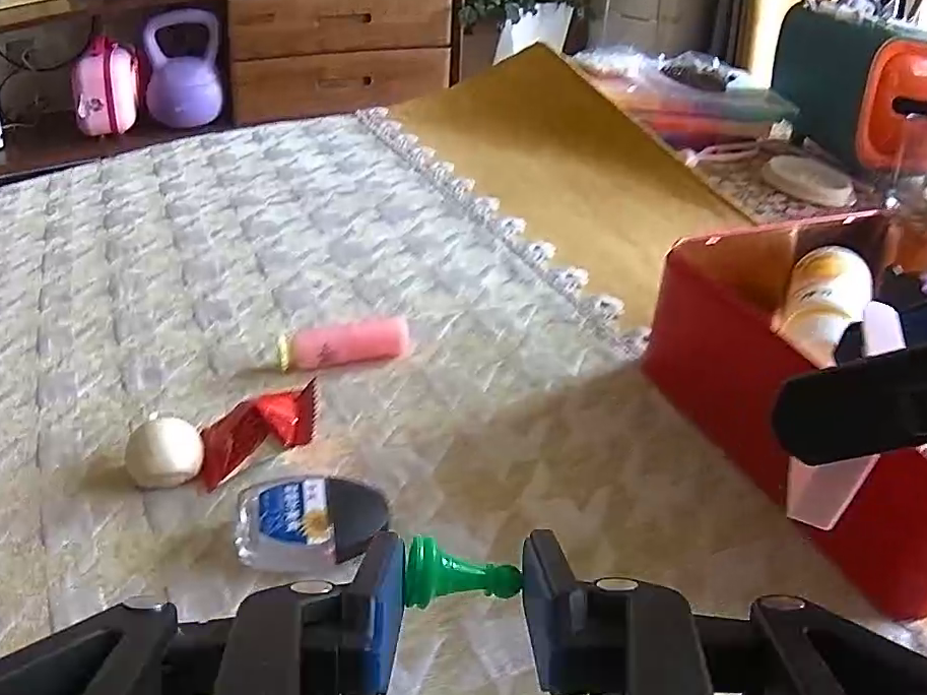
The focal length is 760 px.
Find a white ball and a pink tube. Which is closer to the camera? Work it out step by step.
White ball: at (163, 452), depth ≈ 26.9 cm
Pink tube: at (342, 343), depth ≈ 34.3 cm
Compare the depths: 26.9 < 34.3
Closer: white ball
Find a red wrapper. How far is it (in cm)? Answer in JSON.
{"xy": [258, 428], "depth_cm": 28.2}
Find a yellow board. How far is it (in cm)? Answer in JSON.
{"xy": [551, 169], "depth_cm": 56.7}
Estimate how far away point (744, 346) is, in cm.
28.6
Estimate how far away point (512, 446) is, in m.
0.309
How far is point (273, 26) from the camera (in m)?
1.481
